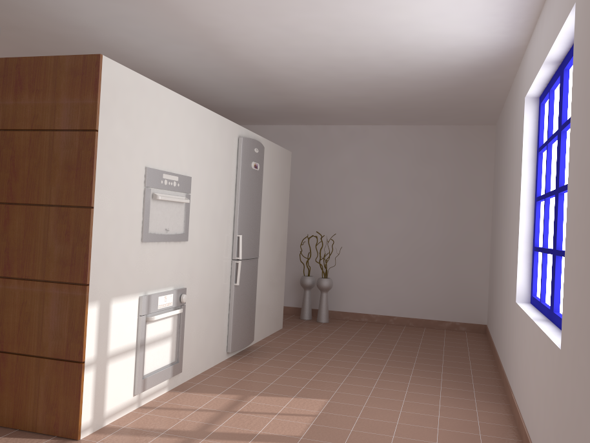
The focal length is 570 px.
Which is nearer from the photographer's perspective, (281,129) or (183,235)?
(183,235)

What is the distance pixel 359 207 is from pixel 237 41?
3564mm

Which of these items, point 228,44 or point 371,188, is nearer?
point 228,44

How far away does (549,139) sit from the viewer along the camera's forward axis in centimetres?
352

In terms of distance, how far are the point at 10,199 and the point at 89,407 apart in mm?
1193

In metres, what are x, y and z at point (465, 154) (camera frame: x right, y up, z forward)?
(2.08, 0.82, 7.00)

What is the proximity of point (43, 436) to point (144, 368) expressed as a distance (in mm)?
710

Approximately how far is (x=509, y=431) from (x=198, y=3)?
10.5 feet

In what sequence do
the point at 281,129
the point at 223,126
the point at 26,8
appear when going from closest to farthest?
the point at 26,8 → the point at 223,126 → the point at 281,129

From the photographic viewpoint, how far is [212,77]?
528 cm

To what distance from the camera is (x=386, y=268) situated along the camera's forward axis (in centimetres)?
722

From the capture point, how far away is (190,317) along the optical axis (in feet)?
13.6

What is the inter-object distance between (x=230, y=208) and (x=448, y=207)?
10.8ft

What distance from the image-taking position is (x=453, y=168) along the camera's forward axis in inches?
277

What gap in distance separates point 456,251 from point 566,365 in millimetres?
4866

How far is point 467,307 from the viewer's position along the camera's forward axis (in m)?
6.96

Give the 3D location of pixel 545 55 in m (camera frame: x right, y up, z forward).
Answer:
(1.38, 0.91, 3.16)

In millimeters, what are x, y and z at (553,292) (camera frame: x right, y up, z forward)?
(1406, -384, 3132)

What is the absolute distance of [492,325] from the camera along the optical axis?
19.9 ft

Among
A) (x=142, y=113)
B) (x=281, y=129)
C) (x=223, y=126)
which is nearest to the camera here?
(x=142, y=113)

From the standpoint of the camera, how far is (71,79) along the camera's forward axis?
2998 millimetres

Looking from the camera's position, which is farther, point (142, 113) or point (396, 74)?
point (396, 74)

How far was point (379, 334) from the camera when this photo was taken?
21.0 feet
